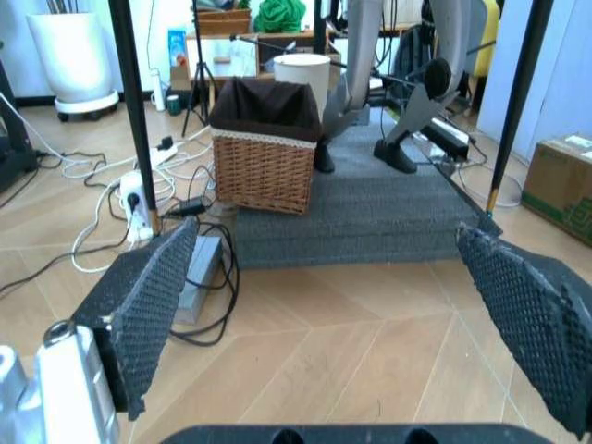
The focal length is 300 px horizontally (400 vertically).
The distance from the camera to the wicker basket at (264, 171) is 889 millimetres.
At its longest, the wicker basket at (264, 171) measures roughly 286 millimetres.
